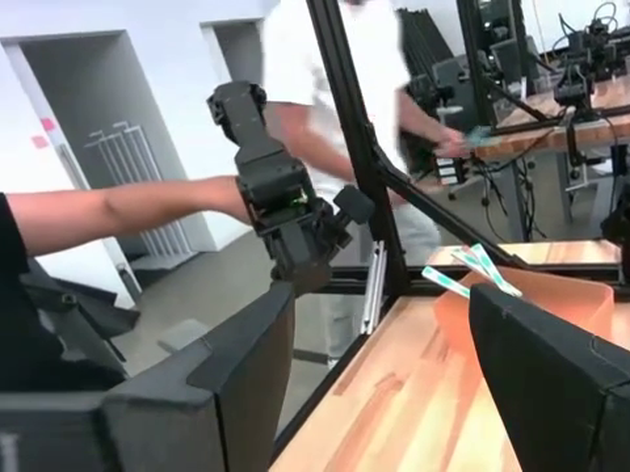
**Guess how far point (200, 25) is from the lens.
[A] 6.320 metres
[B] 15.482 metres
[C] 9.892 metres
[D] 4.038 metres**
D

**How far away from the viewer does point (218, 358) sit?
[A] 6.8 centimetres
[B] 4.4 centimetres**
A

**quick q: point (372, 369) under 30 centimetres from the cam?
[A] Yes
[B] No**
B

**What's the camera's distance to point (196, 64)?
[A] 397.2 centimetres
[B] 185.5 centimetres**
A

